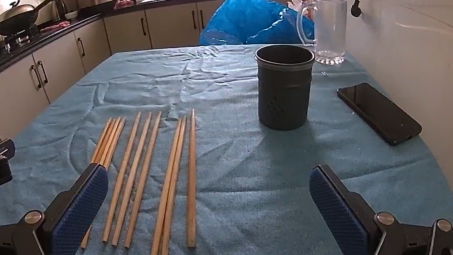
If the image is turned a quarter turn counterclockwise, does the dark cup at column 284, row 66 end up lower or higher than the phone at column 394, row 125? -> lower
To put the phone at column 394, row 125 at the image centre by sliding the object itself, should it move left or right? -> left
